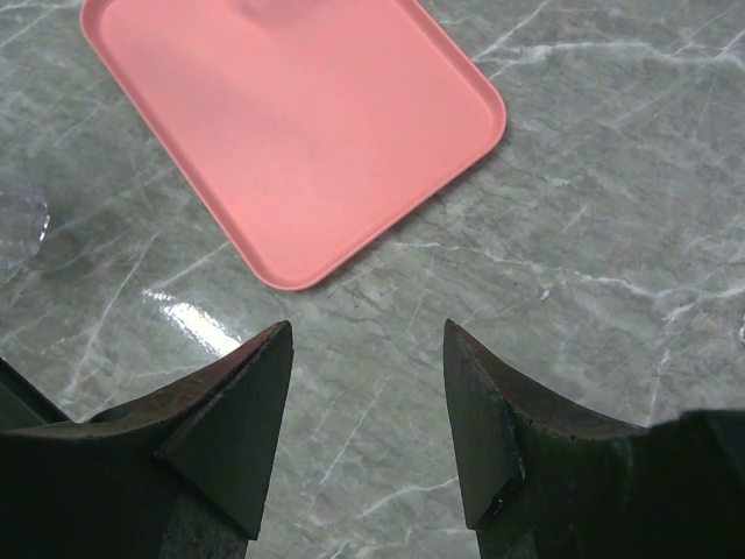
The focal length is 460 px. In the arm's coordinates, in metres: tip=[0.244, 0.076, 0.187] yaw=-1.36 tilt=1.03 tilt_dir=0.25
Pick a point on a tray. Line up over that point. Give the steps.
Tray: pixel (314, 119)
Spot straight below the gripper: (395, 341)
Offset right in the picture ≈ -0.060 m
Offset up in the picture ≈ 0.168 m
Picture right, in the arm's axes = (cos(yaw), sin(yaw)) = (cos(-1.36), sin(-1.36)) = (0.209, -0.978)
Picture up, in the arm's axes = (-sin(yaw), cos(yaw)) = (0.978, 0.209)
Move = offset right × picture right + offset up × picture up = -0.060 × (0.209, -0.978) + 0.168 × (0.978, 0.209) = (0.152, 0.094) m
Target = tip + move = (0.244, 0.076) + (0.152, 0.094) = (0.396, 0.170) m
Length of the move = √(0.152² + 0.094²) = 0.179 m
Already lined up (within 0.02 m)? 0.179 ≥ 0.02, so no
